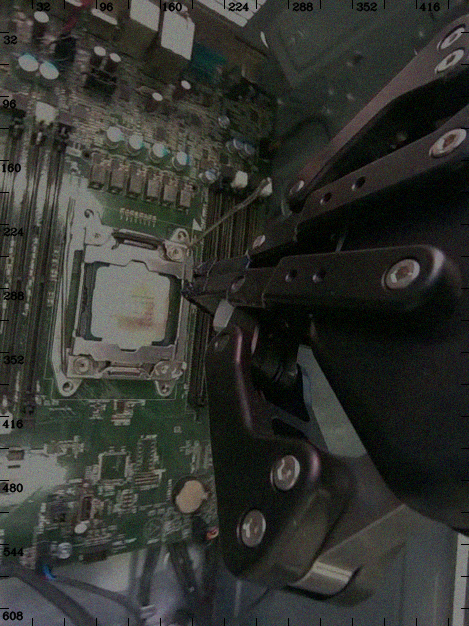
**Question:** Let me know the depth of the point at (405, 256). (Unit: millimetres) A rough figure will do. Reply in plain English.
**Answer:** Somewhere near 63 mm.

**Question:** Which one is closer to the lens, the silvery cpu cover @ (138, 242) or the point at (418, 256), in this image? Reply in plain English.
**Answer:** It looks like the point at (418, 256) is nearer.

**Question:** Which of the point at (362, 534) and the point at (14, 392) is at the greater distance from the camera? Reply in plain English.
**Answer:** The farther one is the point at (14, 392).

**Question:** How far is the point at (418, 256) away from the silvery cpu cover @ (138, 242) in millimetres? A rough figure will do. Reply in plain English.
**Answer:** They're about 184 mm apart.

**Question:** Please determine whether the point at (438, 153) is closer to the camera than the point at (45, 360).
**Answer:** yes

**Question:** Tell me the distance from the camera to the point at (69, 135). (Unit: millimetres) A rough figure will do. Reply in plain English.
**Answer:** Maybe 205 mm.

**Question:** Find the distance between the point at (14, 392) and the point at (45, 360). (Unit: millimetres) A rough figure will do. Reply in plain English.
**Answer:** It's about 21 mm.

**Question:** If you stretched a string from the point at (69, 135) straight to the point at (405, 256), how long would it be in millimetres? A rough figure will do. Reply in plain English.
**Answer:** 202 mm

